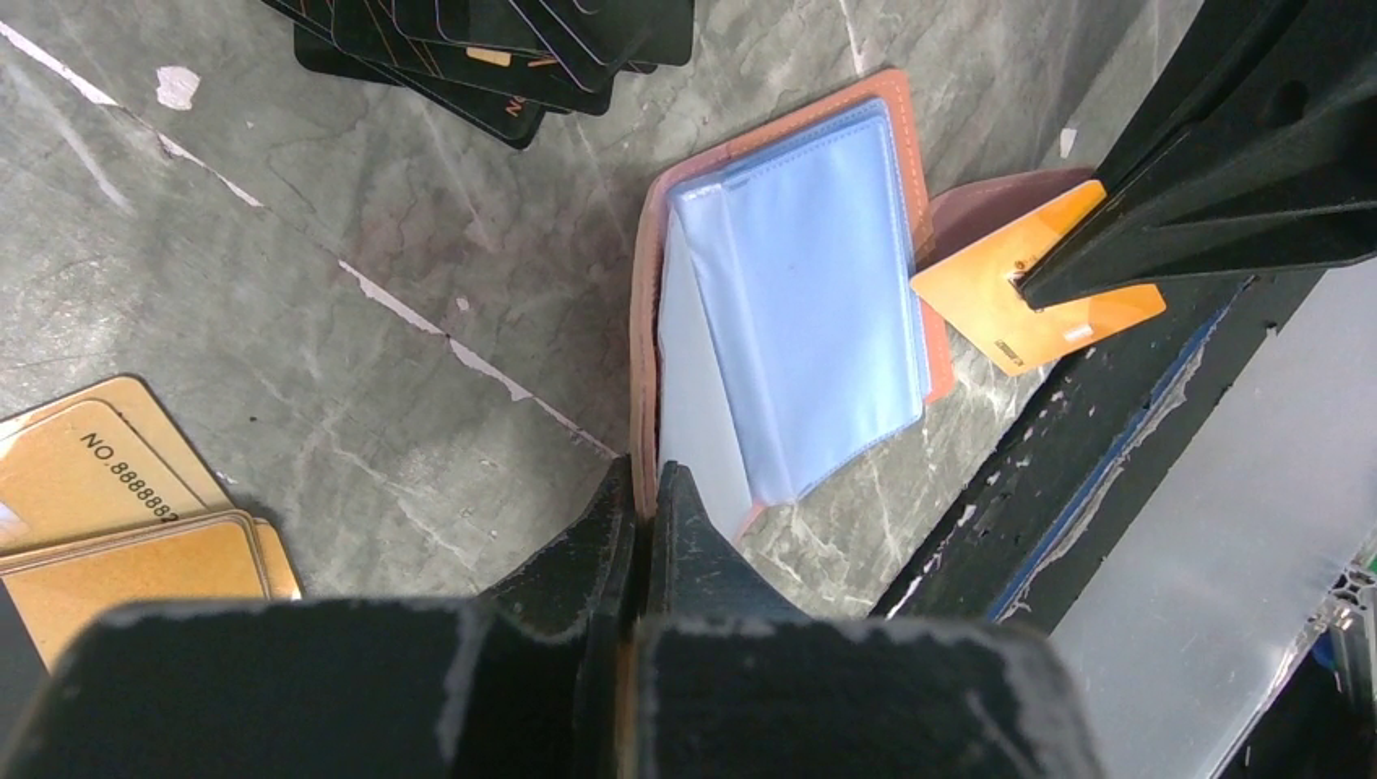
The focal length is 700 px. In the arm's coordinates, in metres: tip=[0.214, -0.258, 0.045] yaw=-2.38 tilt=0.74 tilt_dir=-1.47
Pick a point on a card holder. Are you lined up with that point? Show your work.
Card holder: at (796, 250)
Where the gripper would land, going straight down: (593, 421)
Gap right in the picture ~ 0.052 m
Gap up in the picture ~ 0.043 m
Picture right, in the arm's axes = (cos(yaw), sin(yaw)) = (cos(-2.38), sin(-2.38)) = (-0.724, -0.690)
Picture up, in the arm's axes = (-sin(yaw), cos(yaw)) = (0.690, -0.724)
Move = gap right * picture right + gap up * picture up = 0.052 * (-0.724, -0.690) + 0.043 * (0.690, -0.724) = (-0.008, -0.067) m
New position = tip + move = (0.214, -0.258) + (-0.008, -0.067) = (0.206, -0.325) m
Length of the move = sqrt((-0.008)**2 + (-0.067)**2) = 0.067 m
Lined up (within 0.02 m)? 0.067 >= 0.02, so no
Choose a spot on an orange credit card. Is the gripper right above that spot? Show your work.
Orange credit card: at (1025, 336)
Where the gripper would land, going straight down: (593, 421)
Gap right in the picture ~ 0.145 m
Gap up in the picture ~ 0.011 m
Picture right, in the arm's axes = (cos(yaw), sin(yaw)) = (cos(-2.38), sin(-2.38)) = (-0.724, -0.690)
Picture up, in the arm's axes = (-sin(yaw), cos(yaw)) = (0.690, -0.724)
Move = gap right * picture right + gap up * picture up = 0.145 * (-0.724, -0.690) + 0.011 * (0.690, -0.724) = (-0.097, -0.108) m
New position = tip + move = (0.214, -0.258) + (-0.097, -0.108) = (0.117, -0.366) m
Length of the move = sqrt((-0.097)**2 + (-0.108)**2) = 0.145 m
Lined up (within 0.02 m)? 0.145 >= 0.02, so no
